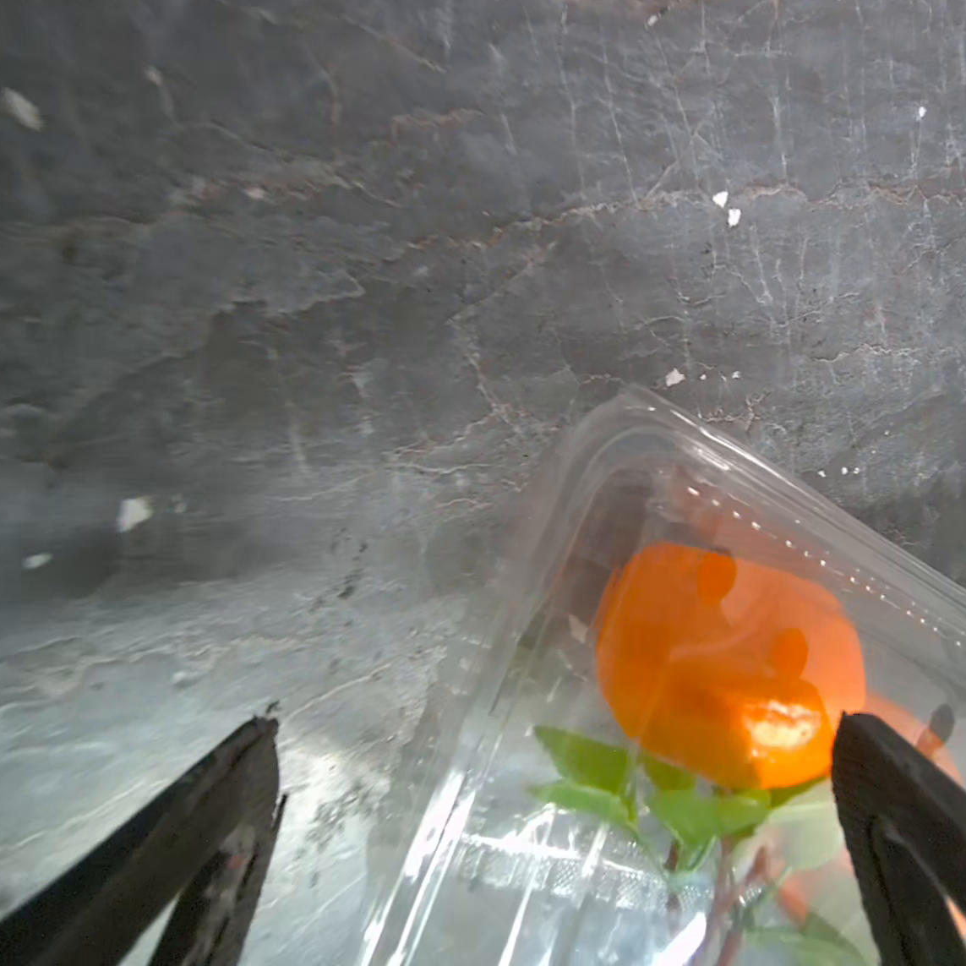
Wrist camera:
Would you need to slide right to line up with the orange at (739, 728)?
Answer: yes
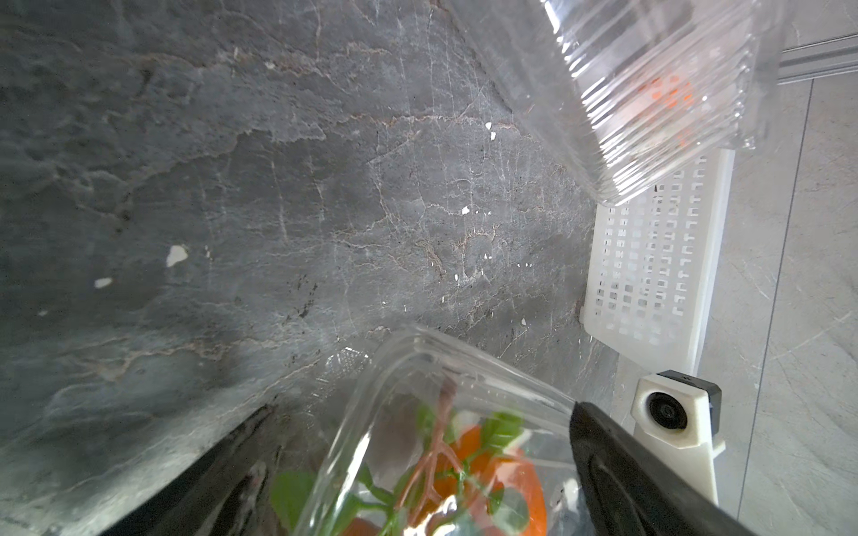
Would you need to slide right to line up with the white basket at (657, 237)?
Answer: yes
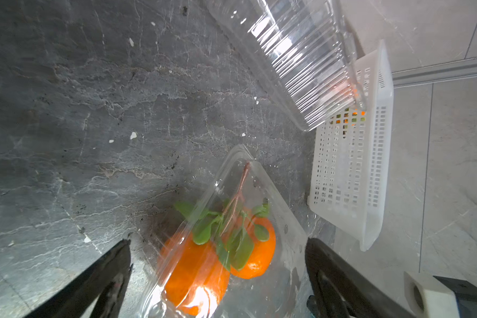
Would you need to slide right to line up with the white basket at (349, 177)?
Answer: yes
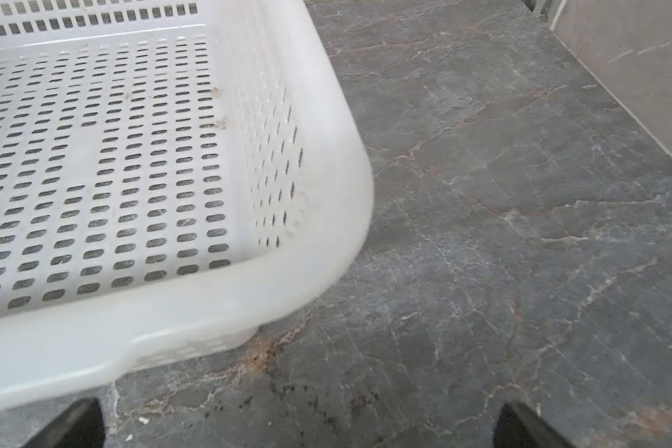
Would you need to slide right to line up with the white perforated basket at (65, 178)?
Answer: no
